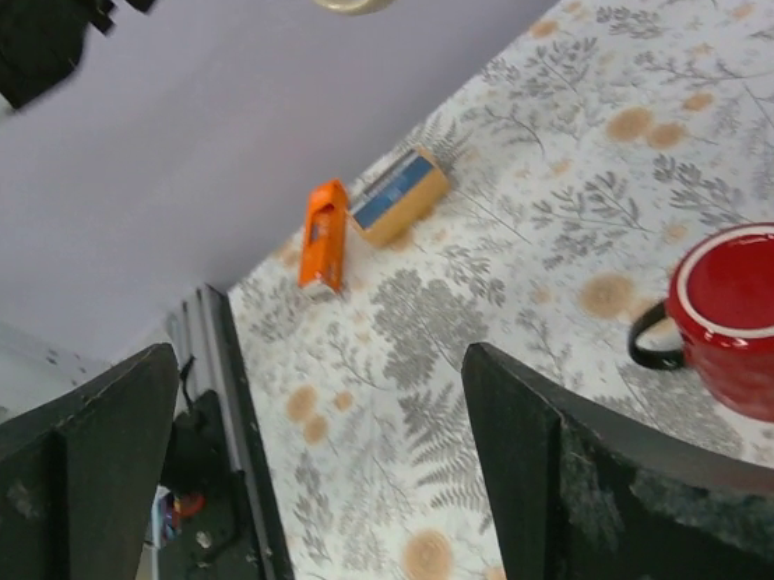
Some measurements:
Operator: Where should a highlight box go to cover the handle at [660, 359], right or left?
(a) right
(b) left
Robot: (a) right
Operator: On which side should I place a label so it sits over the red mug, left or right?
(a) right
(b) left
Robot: (a) right
